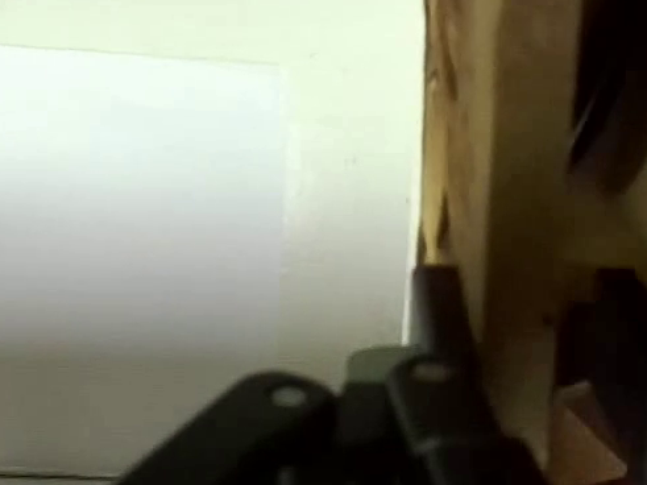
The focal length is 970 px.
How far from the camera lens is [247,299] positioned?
496 millimetres

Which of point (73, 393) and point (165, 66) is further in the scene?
point (73, 393)

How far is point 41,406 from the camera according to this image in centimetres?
51.2

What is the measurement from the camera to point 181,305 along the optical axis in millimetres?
496

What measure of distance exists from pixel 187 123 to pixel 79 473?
20.2 cm

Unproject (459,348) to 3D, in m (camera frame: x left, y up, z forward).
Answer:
(-0.019, -0.015, 0.136)

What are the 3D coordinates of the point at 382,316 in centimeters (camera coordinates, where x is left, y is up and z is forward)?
(-3.1, -3.9, 50.0)

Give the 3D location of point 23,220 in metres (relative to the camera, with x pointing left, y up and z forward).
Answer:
(0.148, 0.011, 0.480)

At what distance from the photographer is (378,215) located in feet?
1.583

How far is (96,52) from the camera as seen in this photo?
1.489 feet

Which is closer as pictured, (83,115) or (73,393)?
(83,115)

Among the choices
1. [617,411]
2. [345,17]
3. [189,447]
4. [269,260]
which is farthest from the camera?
[269,260]

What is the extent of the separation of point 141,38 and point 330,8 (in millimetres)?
89

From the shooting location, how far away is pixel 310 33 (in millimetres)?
452

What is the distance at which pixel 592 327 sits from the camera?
0.574 feet

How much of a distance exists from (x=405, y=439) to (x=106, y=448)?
0.438 meters

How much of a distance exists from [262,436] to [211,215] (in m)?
0.375

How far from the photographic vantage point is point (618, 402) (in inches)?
6.22

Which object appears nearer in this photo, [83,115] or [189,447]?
[189,447]

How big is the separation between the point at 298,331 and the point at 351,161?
3.72 inches

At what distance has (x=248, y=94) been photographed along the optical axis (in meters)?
0.461

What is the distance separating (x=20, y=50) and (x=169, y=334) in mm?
157

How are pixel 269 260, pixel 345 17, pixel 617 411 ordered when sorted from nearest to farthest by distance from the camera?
pixel 617 411, pixel 345 17, pixel 269 260
